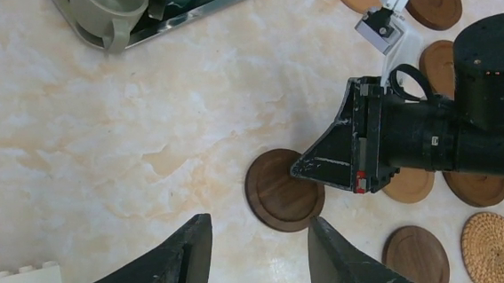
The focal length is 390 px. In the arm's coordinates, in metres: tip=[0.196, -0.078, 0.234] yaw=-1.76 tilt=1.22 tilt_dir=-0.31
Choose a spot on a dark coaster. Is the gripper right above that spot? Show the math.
Dark coaster: at (414, 255)
Spot straight below the gripper: (178, 273)
Error right in the picture ≈ 0.264 m
Error up in the picture ≈ 0.026 m
Picture right, in the arm's axes = (cos(yaw), sin(yaw)) = (cos(-1.76), sin(-1.76)) = (-0.188, -0.982)
Picture up, in the arm's axes = (-sin(yaw), cos(yaw)) = (0.982, -0.188)
Move = error right × picture right + error up × picture up = 0.264 × (-0.188, -0.982) + 0.026 × (0.982, -0.188) = (-0.024, -0.264) m
Target = tip + move = (0.196, -0.078) + (-0.024, -0.264) = (0.172, -0.342) m
Length of the move = √((-0.024)² + (-0.264)²) = 0.265 m
Lined up (within 0.02 m)? 0.265 ≥ 0.02, so no
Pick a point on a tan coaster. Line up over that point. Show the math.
Tan coaster: at (492, 245)
Spot straight below the gripper: (178, 273)
Error right in the picture ≈ 0.389 m
Error up in the picture ≈ 0.044 m
Picture right, in the arm's axes = (cos(yaw), sin(yaw)) = (cos(-1.76), sin(-1.76)) = (-0.188, -0.982)
Picture up, in the arm's axes = (-sin(yaw), cos(yaw)) = (0.982, -0.188)
Move = error right × picture right + error up × picture up = 0.389 × (-0.188, -0.982) + 0.044 × (0.982, -0.188) = (-0.030, -0.390) m
Target = tip + move = (0.196, -0.078) + (-0.030, -0.390) = (0.166, -0.468) m
Length of the move = √((-0.030)² + (-0.390)²) = 0.391 m
Lined up to begin with (within 0.02 m)? 0.391 ≥ 0.02, so no
